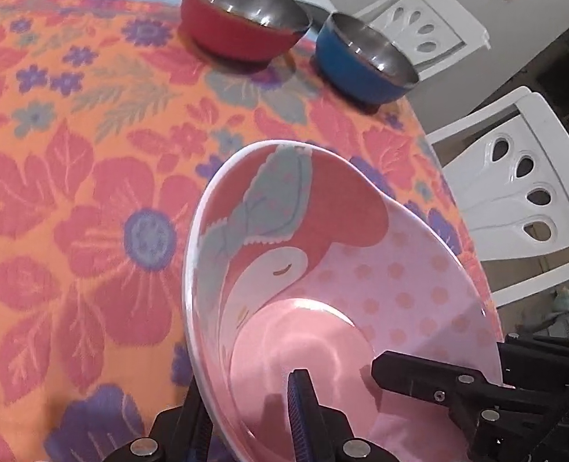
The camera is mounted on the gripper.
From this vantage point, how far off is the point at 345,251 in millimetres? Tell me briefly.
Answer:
I'd say 168 millimeters.
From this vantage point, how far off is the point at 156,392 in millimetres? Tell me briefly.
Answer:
I'd say 146 millimeters.
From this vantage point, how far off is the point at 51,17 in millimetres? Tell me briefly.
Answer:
I'd say 240 millimeters.
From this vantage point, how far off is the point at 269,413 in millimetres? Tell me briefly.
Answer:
I'd say 137 millimeters.
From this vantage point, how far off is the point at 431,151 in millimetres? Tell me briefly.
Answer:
I'd say 412 millimeters.
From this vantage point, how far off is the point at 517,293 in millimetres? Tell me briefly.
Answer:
I'd say 502 millimeters.
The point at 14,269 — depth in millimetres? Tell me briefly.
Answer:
Depth: 139 millimeters.
